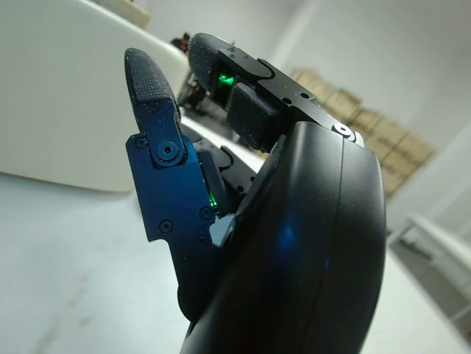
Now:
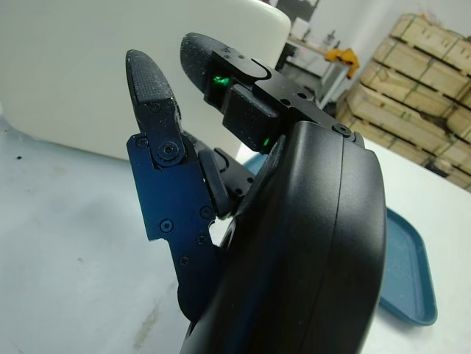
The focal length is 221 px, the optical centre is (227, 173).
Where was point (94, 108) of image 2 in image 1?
[11, 136]
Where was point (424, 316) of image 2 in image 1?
hidden
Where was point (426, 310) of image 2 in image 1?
hidden
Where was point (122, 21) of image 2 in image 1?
[60, 61]
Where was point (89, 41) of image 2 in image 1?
[20, 73]
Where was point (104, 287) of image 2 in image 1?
[11, 328]
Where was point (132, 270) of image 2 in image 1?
[44, 309]
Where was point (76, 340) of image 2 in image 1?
out of view
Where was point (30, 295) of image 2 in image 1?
out of view
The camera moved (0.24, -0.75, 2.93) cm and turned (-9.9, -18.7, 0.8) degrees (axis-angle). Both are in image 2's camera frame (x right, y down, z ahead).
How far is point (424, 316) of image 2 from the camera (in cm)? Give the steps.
In image 1: hidden, so can't triangulate
Estimated depth ≈ 21.9 cm
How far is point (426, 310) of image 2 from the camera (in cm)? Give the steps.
In image 1: hidden, so can't triangulate
Estimated depth ≈ 22.2 cm
